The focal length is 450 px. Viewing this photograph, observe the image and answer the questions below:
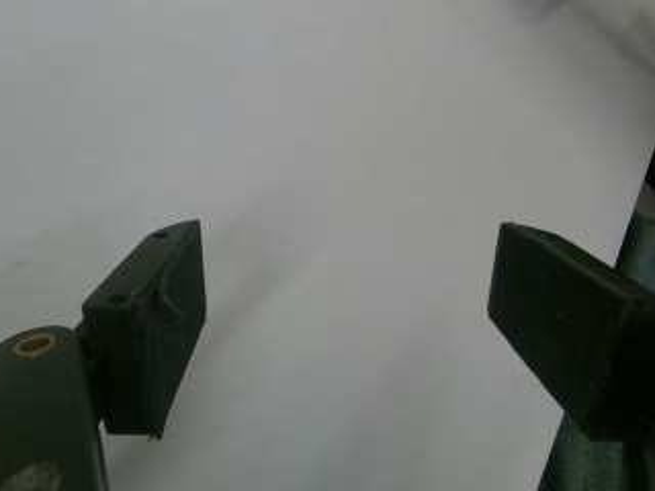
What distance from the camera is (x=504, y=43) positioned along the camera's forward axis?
0.981ft

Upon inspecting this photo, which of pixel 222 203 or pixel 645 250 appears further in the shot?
pixel 645 250

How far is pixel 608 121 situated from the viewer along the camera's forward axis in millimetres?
316

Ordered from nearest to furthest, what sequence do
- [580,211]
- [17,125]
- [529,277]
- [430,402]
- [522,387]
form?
[529,277] → [17,125] → [430,402] → [522,387] → [580,211]

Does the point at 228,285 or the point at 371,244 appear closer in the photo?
the point at 228,285

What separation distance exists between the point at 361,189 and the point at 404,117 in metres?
0.056

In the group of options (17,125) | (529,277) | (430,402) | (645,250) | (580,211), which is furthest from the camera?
(645,250)

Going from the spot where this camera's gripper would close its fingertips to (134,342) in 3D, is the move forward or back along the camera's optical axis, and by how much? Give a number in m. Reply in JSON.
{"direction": "back", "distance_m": 0.046}

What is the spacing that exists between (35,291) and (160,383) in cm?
8.2

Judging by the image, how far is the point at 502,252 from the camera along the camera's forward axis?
0.108m

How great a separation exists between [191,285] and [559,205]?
9.10 inches

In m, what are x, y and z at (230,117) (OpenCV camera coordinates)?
(-0.041, -0.053, 0.183)

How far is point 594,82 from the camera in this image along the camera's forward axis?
330 millimetres

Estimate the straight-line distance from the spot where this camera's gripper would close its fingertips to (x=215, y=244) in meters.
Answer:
0.065

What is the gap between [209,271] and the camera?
0.507 ft

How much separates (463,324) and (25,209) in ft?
0.561

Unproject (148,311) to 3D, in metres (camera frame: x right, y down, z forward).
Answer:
(-0.028, 0.010, 0.068)

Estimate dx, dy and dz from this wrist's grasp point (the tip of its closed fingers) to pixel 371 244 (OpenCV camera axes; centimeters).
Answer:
(1.5, -0.2, 7.7)

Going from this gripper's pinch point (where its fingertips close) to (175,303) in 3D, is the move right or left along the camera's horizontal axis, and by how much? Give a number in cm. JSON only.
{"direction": "left", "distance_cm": 3.1}

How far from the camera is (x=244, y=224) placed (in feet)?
0.549

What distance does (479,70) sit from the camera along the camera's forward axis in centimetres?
27.5

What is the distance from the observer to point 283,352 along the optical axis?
15.5 centimetres

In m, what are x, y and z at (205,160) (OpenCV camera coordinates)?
(-0.048, -0.033, 0.170)

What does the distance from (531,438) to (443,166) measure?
0.128 meters

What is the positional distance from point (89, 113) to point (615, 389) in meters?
0.173

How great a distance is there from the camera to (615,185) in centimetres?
28.9

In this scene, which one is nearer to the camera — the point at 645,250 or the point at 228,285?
the point at 228,285
